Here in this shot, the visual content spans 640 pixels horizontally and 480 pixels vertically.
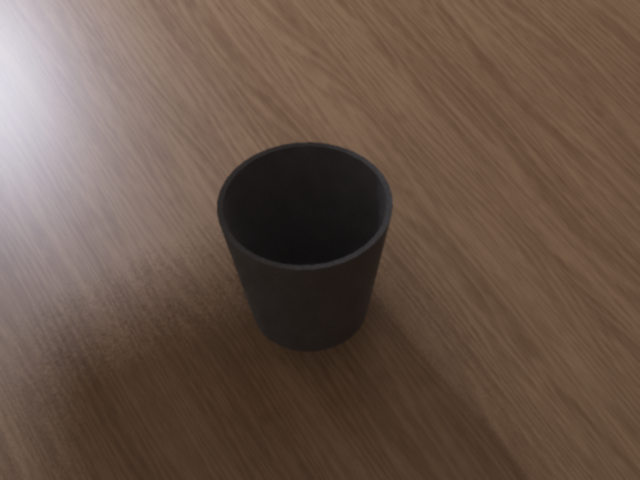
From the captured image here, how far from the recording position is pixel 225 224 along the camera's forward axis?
80.9cm

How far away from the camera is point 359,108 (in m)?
0.985

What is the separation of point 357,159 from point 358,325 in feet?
0.301

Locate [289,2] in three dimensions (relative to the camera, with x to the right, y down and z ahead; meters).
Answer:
(-0.020, -0.159, 1.057)

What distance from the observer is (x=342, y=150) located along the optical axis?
2.765 feet

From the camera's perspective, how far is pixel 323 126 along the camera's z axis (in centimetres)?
97.5

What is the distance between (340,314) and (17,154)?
0.833 ft

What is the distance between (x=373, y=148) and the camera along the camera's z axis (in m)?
0.961

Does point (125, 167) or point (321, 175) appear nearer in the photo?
point (321, 175)

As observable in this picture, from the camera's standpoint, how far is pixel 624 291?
0.879 metres

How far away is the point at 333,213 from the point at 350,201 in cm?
1.6

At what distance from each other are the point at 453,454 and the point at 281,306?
0.116 meters

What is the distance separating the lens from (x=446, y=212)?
3.030 feet

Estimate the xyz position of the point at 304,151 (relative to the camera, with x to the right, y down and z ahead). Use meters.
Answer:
(-0.008, -0.047, 0.848)

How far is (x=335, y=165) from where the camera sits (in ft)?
2.787

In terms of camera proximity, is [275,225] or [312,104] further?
[312,104]

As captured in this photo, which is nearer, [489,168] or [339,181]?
[339,181]
